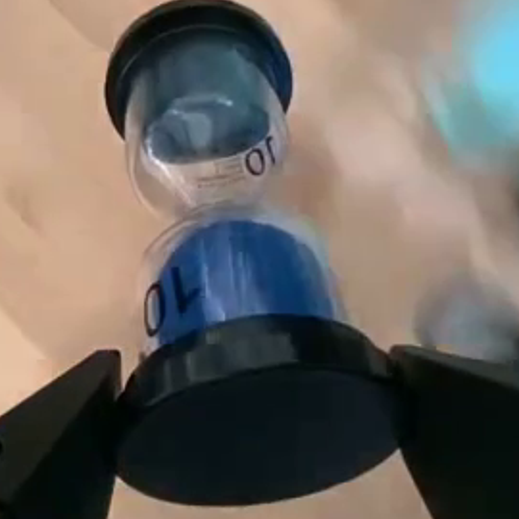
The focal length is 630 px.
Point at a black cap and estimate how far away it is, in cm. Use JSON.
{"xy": [254, 400], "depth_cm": 8.8}
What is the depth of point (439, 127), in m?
0.287
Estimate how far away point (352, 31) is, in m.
0.294
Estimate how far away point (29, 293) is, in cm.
34.5
